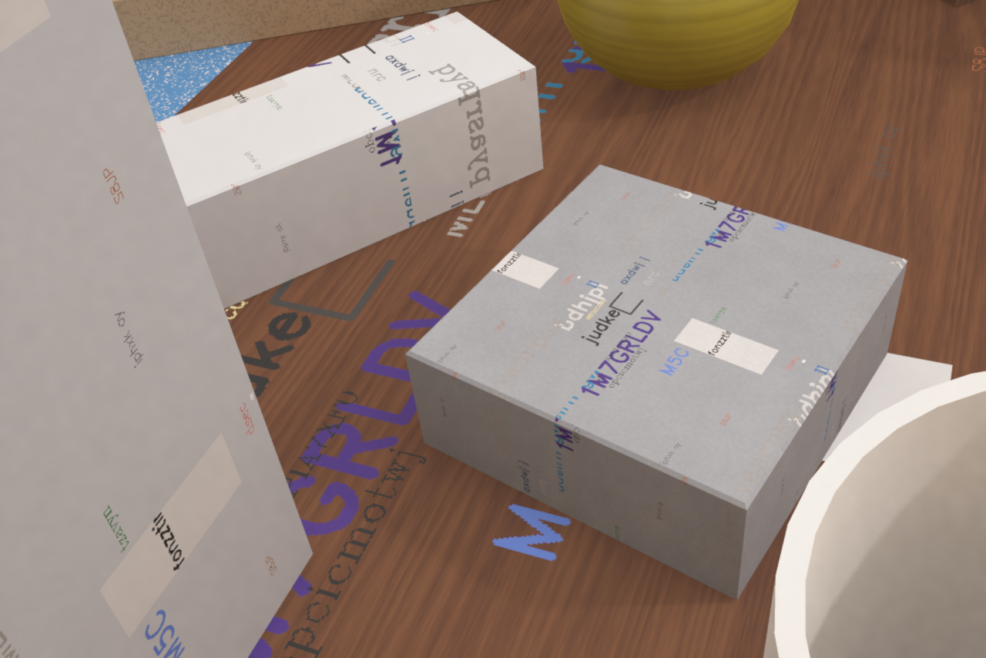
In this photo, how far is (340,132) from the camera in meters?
0.290

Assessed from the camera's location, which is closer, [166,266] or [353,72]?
[166,266]

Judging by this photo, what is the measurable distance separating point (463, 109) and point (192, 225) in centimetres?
14.5

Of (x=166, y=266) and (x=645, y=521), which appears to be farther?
(x=645, y=521)

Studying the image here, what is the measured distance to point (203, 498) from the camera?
19.0 cm

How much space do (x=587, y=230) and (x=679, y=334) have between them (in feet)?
0.138

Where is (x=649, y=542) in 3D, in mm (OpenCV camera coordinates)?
(33, 45, 221)

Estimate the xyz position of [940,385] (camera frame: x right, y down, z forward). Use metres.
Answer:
(0.054, 0.007, 0.128)

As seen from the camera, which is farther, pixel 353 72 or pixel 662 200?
pixel 353 72

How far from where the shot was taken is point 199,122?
302 millimetres

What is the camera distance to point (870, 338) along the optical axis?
235 mm

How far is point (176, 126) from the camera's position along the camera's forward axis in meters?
0.301

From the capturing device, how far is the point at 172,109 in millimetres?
383

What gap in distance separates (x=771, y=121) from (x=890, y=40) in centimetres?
6.7

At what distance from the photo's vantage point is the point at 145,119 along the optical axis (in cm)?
15.6

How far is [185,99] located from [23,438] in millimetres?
266

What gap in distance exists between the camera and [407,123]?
0.295m
